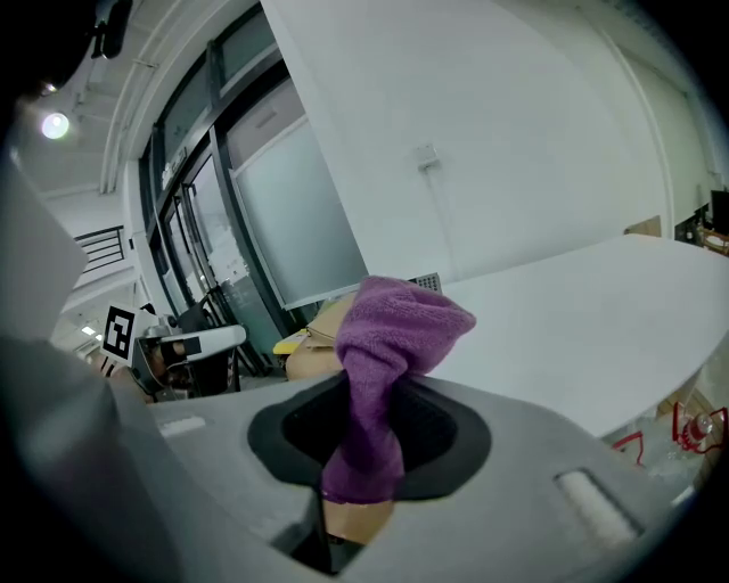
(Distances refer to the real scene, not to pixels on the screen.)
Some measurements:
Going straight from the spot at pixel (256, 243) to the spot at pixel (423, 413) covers 153 cm.
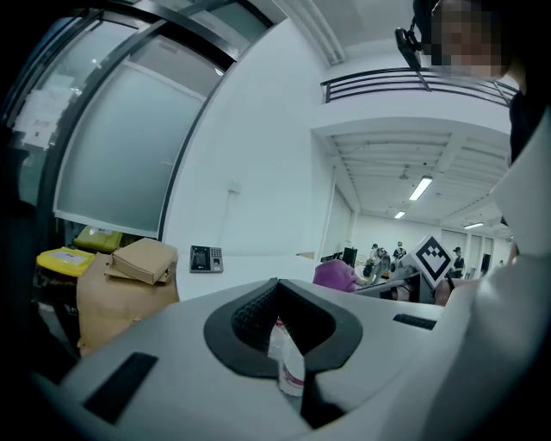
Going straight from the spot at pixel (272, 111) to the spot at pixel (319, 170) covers 120 cm.
